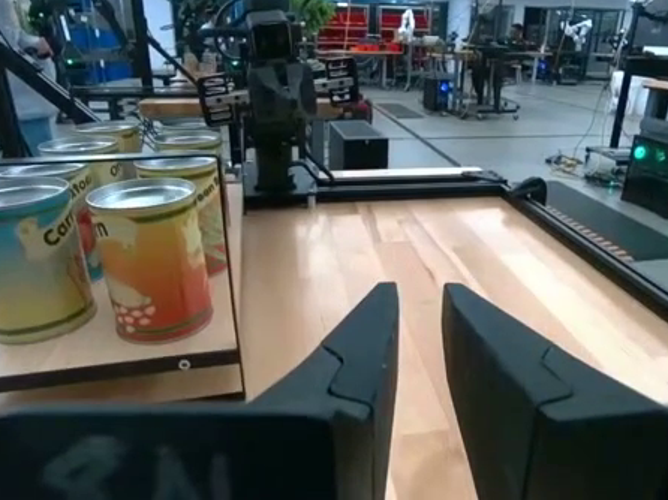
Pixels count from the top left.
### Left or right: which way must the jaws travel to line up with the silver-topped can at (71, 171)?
Left.

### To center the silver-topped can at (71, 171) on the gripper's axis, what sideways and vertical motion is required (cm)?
It's 25.3 centimeters to the left and 3.4 centimeters down.

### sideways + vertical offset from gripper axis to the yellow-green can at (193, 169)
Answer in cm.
To center the yellow-green can at (193, 169) on the tool axis, the gripper moves 16.0 centimeters to the left and 3.6 centimeters down.

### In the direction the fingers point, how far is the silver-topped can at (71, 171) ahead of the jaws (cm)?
I'd say 27.2 centimeters.

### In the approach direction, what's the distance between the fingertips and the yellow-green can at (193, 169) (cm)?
28.2 centimeters forward.

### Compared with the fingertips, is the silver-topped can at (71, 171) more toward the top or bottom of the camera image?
The silver-topped can at (71, 171) is closer to the top edge than the fingertips.

